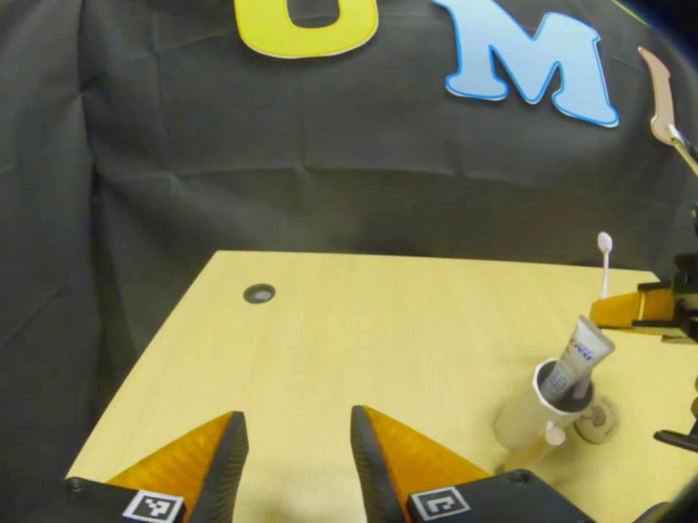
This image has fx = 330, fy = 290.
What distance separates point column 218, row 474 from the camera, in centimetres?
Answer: It's about 7.7 centimetres away.
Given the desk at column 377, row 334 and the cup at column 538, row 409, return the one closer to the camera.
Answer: The cup, by the look of it.
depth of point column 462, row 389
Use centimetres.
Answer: 35.6 centimetres, roughly.
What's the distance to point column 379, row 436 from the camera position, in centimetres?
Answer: Depth: 11.4 centimetres.
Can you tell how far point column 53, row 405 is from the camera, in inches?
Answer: It's roughly 15.7 inches from the lens.
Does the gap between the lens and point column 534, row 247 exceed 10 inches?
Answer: yes
